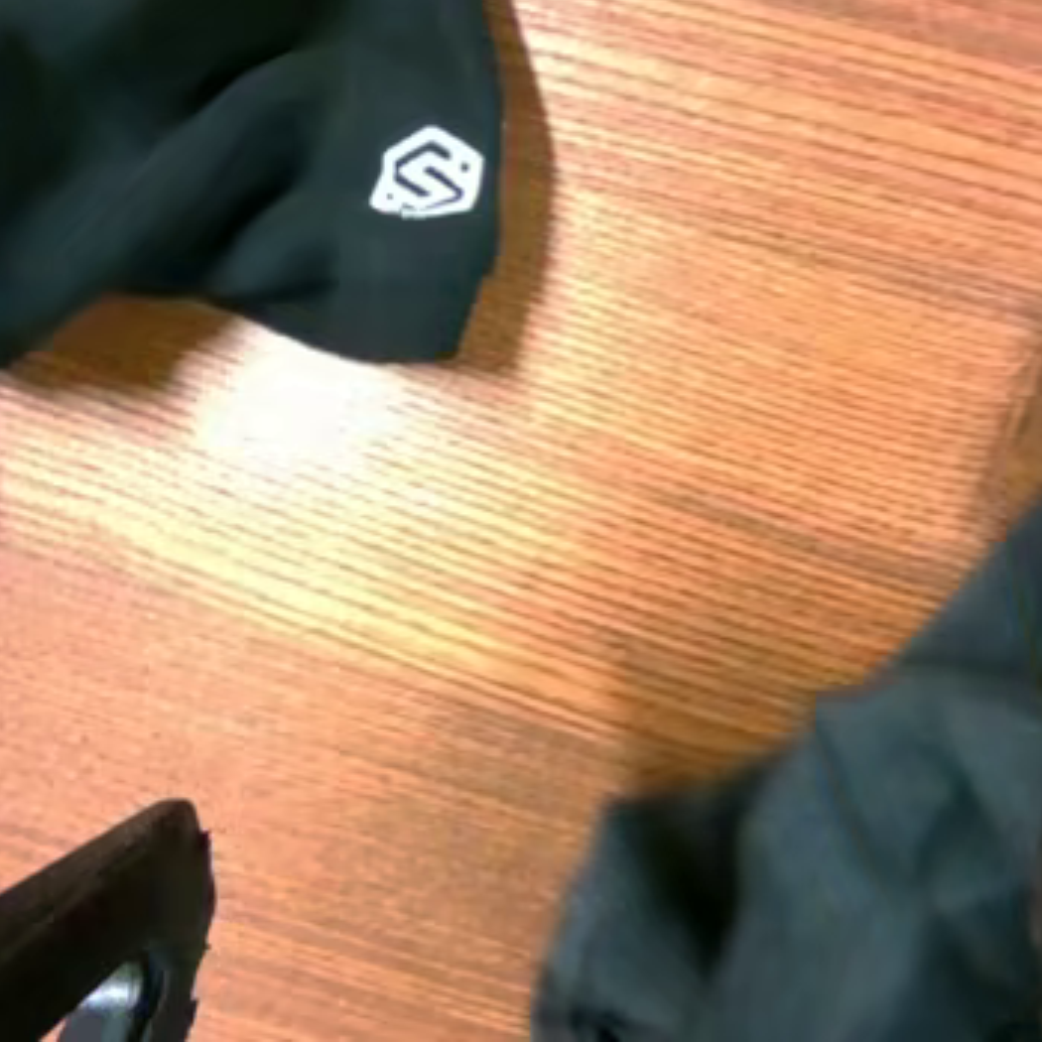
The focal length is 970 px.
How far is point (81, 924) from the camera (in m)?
0.07
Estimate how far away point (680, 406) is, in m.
0.18
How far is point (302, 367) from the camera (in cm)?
18.8
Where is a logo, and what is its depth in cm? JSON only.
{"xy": [430, 165], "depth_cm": 16.3}
